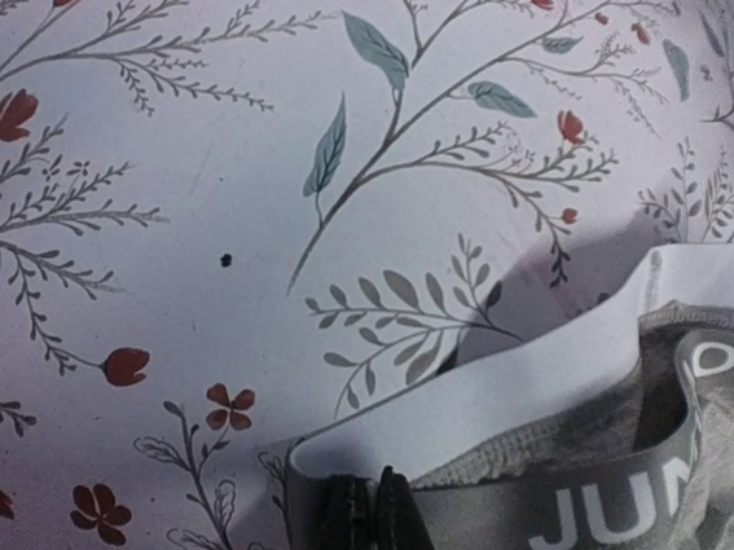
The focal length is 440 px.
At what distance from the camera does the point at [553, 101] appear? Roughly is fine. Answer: 13cm
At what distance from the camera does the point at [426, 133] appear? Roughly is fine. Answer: 11cm
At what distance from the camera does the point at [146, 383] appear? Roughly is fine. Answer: 9cm
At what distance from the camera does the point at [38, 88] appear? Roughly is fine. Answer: 9cm
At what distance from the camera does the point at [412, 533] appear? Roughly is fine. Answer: 7cm
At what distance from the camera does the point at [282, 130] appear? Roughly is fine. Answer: 10cm
